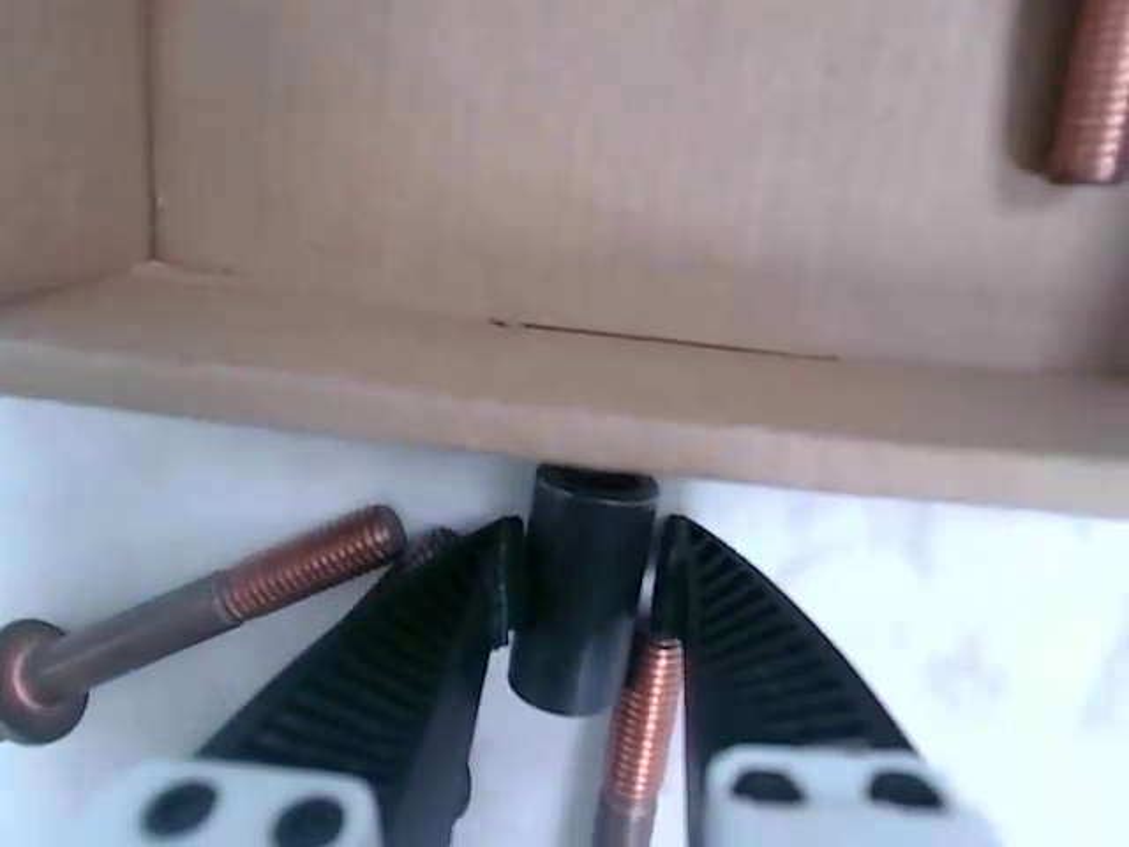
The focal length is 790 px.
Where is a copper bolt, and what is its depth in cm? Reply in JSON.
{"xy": [639, 731], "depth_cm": 12.4}
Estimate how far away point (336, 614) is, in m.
0.129
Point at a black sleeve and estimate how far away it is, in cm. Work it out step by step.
Pixel: (583, 592)
Edges: (524, 584), (637, 600)
Span in pixels = sqrt((637 - 524)^2 + (600 - 584)^2) = 114 px
True span: about 1.7 cm
Distance from the camera = focal length * true span / span in pixels = 790 * 1.7 / 114 = 11.8 cm
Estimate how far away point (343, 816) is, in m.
0.073
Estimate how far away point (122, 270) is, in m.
0.111
